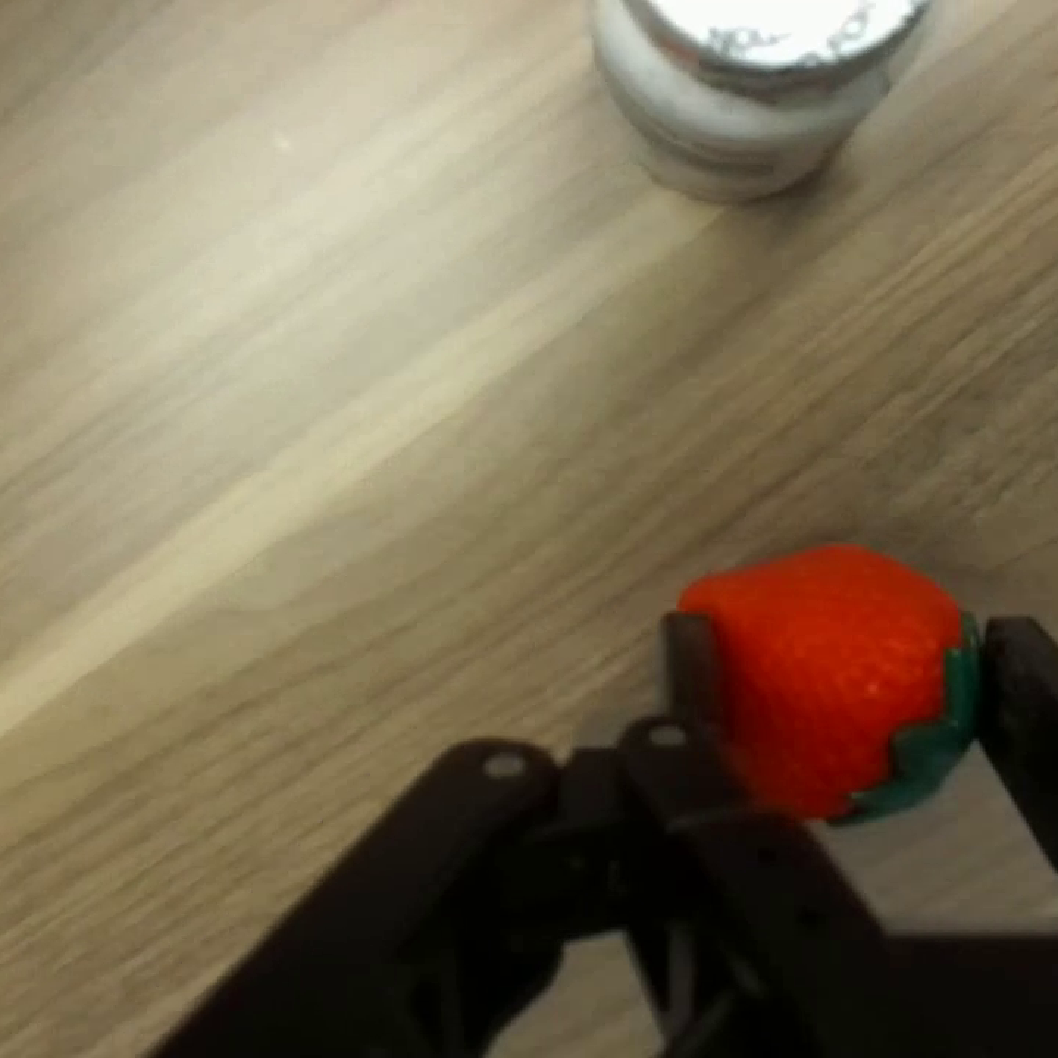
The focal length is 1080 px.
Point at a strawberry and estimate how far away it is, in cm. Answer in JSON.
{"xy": [845, 637], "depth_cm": 15.6}
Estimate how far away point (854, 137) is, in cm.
19.3
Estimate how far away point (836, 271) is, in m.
0.198
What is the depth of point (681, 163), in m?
0.167
